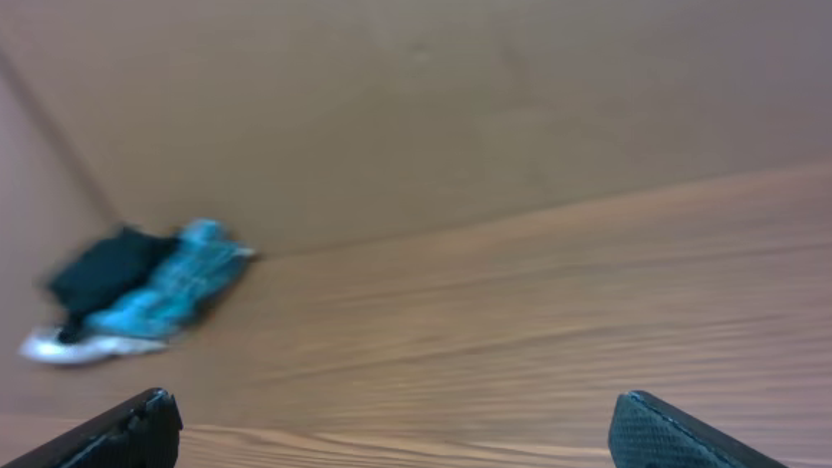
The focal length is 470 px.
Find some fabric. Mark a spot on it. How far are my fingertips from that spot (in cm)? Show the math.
Where the fingertips would meet: at (393, 414), depth ≈ 9.5 cm
Fabric: at (205, 264), depth ≈ 75.9 cm
Ahead = object depth - fingertip depth = 75.9 - 9.5 = 66.4 cm
Right of the fingertips ≈ -30.8 cm
Down from the fingertips ≈ 0.0 cm
Distance = √(ahead² + right² + down²) = √(66.4² + (-30.8)² + 0.0²) = 73.2 cm
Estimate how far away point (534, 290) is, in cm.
46.2
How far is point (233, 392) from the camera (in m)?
0.50
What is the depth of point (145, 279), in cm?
68.1
